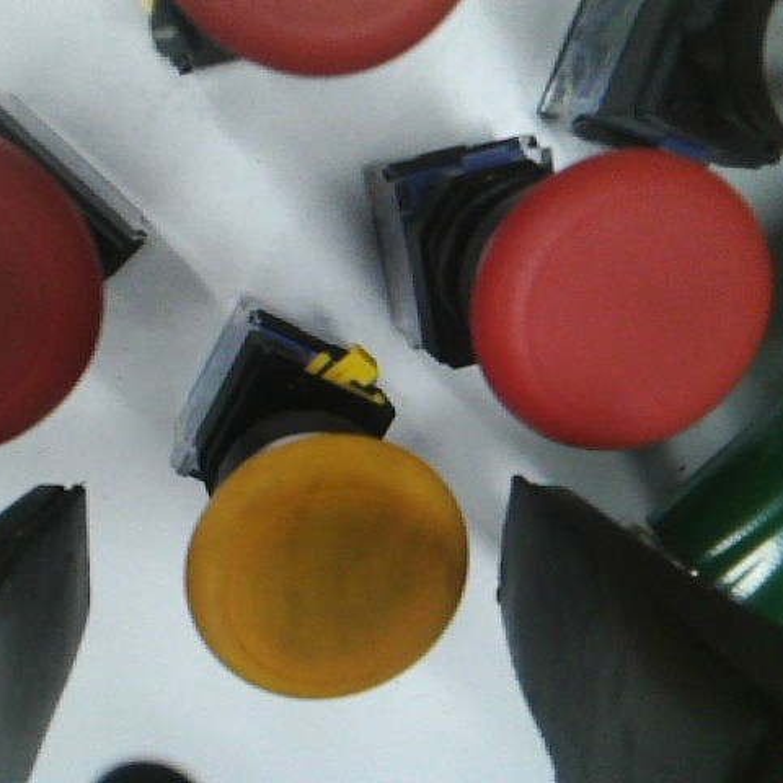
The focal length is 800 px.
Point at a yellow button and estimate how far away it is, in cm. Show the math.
Pixel: (325, 570)
Edge pixels: (188, 566), (467, 566)
Size in the image = 467 - 188 = 279 px
Real size ≈ 3.8 cm
Distance from the camera = focal length * real size / size in the image = 800 * 3.8 / 279 = 10.9 cm
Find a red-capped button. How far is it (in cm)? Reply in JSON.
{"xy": [300, 36], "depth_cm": 8.6}
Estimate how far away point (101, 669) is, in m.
0.191
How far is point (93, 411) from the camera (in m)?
0.173
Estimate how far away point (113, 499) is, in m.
0.179
